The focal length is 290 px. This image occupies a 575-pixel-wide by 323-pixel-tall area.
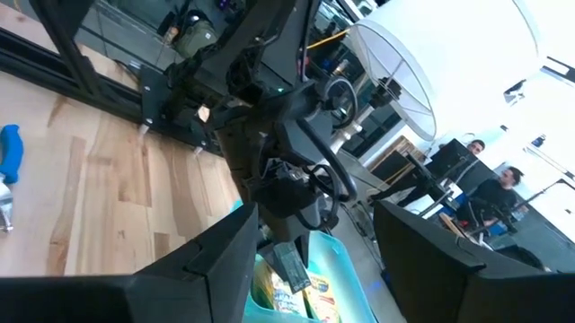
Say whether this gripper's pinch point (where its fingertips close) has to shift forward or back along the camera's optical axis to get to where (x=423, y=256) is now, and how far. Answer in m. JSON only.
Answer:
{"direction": "back", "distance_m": 0.036}

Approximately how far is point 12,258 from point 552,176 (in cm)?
411.3

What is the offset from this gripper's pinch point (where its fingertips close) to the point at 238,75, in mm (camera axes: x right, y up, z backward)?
(-69, 112, -204)

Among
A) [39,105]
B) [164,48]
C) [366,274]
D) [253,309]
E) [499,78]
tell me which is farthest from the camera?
[164,48]

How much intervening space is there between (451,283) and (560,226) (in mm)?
3834

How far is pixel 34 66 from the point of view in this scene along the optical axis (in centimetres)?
40.6

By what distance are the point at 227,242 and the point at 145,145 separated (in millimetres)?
472

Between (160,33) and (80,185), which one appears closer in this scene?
(80,185)

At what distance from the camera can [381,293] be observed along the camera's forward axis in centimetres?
240.9

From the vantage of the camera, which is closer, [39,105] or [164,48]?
[39,105]

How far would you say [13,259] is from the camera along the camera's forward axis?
25.0 cm

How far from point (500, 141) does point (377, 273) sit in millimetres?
2190

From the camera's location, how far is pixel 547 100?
3.20m

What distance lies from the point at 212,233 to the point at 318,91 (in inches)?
8.76

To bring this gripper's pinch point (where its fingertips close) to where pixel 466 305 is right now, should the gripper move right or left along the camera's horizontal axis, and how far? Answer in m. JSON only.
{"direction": "right", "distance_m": 0.025}

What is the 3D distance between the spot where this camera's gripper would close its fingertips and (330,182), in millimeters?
193

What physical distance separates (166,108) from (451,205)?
8.965 ft

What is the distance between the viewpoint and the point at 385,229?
9.4cm

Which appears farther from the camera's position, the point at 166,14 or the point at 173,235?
the point at 166,14

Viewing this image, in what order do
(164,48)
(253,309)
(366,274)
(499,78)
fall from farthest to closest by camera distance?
(164,48) → (366,274) → (499,78) → (253,309)

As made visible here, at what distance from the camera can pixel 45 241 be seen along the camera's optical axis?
0.908 feet

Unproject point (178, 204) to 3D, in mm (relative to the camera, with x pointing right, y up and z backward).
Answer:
(-174, -63, -440)

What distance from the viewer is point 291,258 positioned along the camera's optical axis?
0.35 m

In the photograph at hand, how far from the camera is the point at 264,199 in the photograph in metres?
0.29

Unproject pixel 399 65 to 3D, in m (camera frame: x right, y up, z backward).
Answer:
(0.162, 0.148, -0.442)

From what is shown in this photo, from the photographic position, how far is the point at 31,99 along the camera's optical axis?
382 millimetres

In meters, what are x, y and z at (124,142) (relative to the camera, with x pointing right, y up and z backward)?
(-0.264, 0.032, -0.450)
